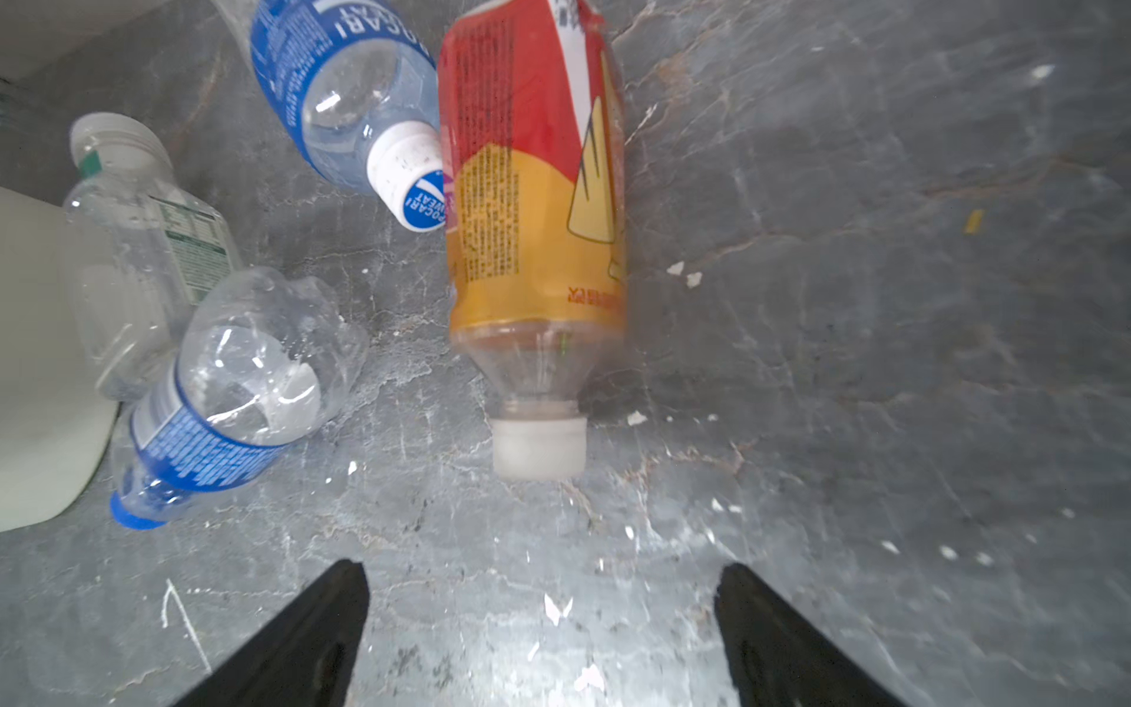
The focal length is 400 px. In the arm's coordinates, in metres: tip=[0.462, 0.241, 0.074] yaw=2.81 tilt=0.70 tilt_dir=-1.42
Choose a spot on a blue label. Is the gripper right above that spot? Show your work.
Blue label: pixel (426, 195)
Where the gripper would land: (594, 518)
Offset right in the image ≈ -0.050 m
Offset up in the image ≈ 0.111 m
Image right, in the arm's axes = (cos(yaw), sin(yaw)) = (cos(2.81), sin(2.81)) = (-0.946, 0.326)
Image up, in the arm's axes = (-sin(yaw), cos(yaw)) = (-0.326, -0.946)
Move = offset right × image right + offset up × image up = -0.050 × (-0.946, 0.326) + 0.111 × (-0.326, -0.946) = (0.011, -0.121) m
Goal = tip + move = (0.462, 0.241) + (0.011, -0.121) = (0.473, 0.120) m
Length of the move = √(0.011² + (-0.121)²) = 0.121 m
Lined up (within 0.02 m)? 0.121 ≥ 0.02, so no
